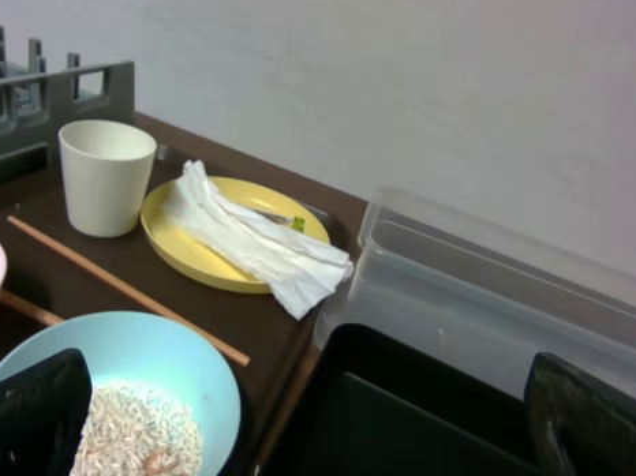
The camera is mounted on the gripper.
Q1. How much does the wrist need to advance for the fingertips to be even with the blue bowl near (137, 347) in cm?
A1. 14.1 cm

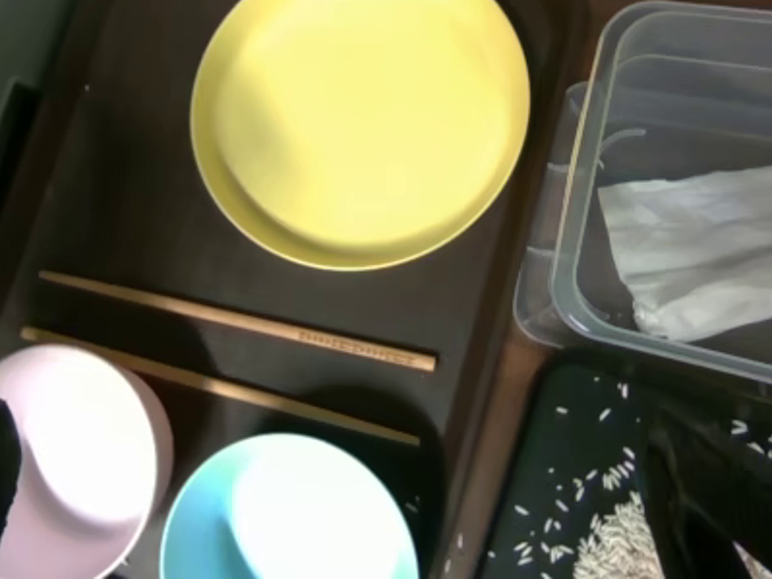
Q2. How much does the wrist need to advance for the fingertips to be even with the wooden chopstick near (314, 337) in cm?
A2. 21.5 cm

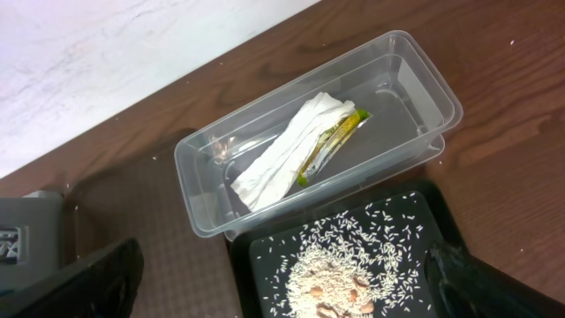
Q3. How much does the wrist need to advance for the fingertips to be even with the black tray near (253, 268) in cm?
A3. 22.7 cm

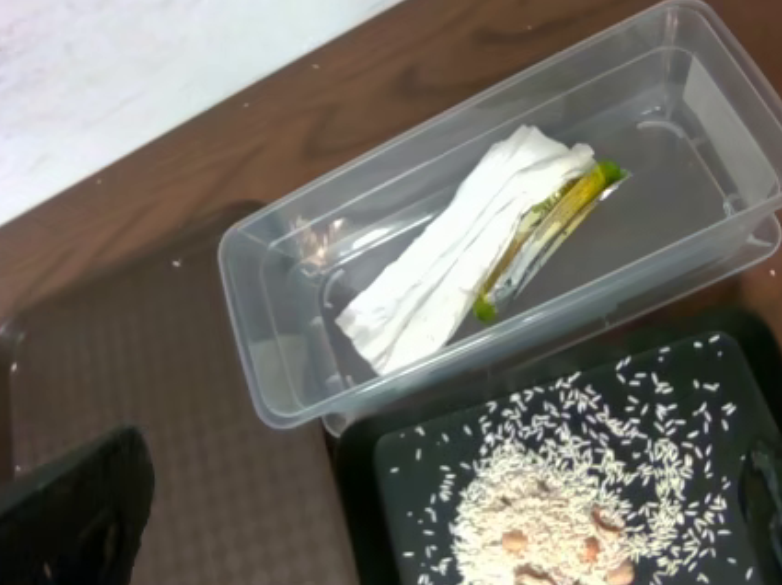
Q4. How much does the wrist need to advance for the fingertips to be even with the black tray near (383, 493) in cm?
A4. 22.8 cm

